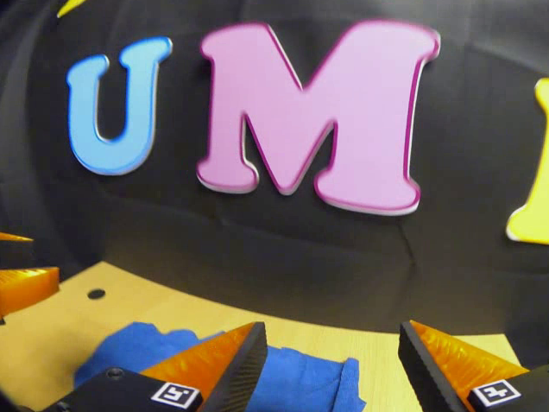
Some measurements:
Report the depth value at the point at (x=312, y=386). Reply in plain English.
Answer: The point at (x=312, y=386) appears at a camera distance of 36.6 cm.
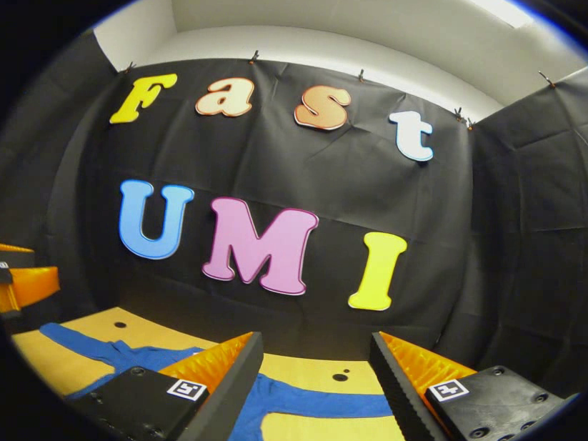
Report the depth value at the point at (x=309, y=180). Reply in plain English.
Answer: The point at (x=309, y=180) appears at a camera distance of 78.5 cm.
